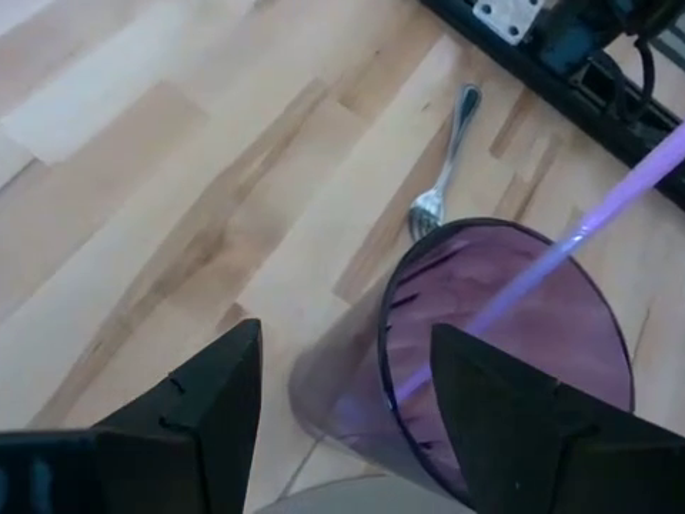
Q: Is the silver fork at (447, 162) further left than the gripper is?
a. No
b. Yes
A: a
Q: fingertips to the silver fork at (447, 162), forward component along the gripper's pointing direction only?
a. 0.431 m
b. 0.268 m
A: b
